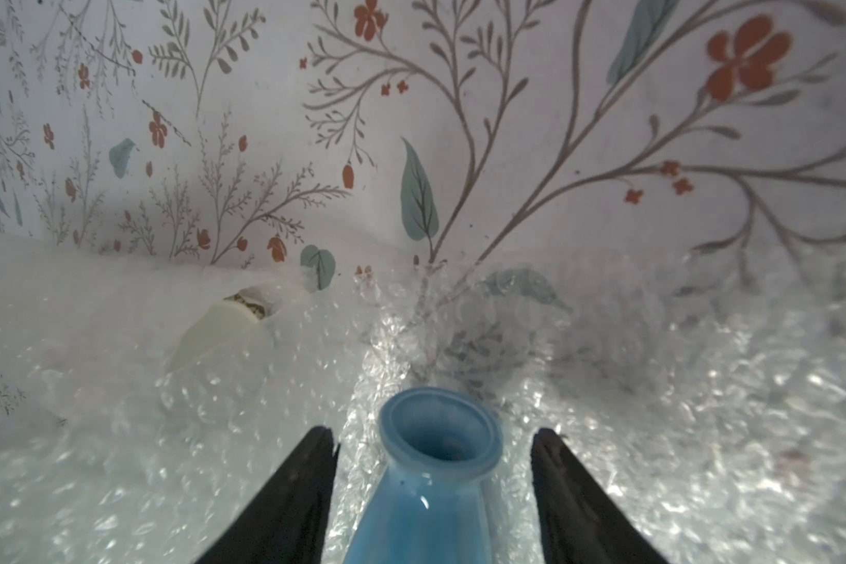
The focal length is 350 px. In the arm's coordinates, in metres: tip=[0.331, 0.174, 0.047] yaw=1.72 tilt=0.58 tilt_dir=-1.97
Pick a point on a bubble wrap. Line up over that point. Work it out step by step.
Bubble wrap: pixel (736, 397)
Spot straight below the gripper: (466, 407)
Error right in the image ~ 0.070 m
Error up in the image ~ 0.017 m
Image right, in the arm's axes = (cos(yaw), sin(yaw)) = (cos(1.72), sin(1.72)) = (-0.149, 0.989)
Image up, in the arm's axes = (-sin(yaw), cos(yaw)) = (-0.989, -0.149)
Move = error right * image right + error up * image up = 0.070 * (-0.149, 0.989) + 0.017 * (-0.989, -0.149) = (-0.027, 0.067) m
Goal = tip + move = (0.331, 0.174) + (-0.027, 0.067) = (0.304, 0.241) m
Length of the move = sqrt((-0.027)**2 + 0.067**2) = 0.072 m
Lined up already (within 0.02 m)? 0.072 >= 0.02, so no
